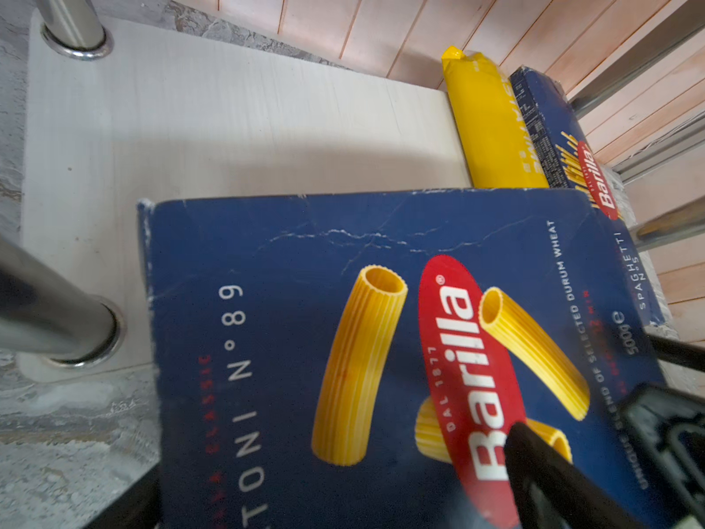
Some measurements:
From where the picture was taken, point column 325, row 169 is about 215 millimeters away.
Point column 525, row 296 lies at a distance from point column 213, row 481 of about 126 millimeters.
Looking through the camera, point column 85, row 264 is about 141 millimeters away.
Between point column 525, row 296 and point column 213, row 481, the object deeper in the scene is point column 525, row 296.
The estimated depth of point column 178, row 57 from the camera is 197 millimeters.
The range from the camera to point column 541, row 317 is 124 millimeters.
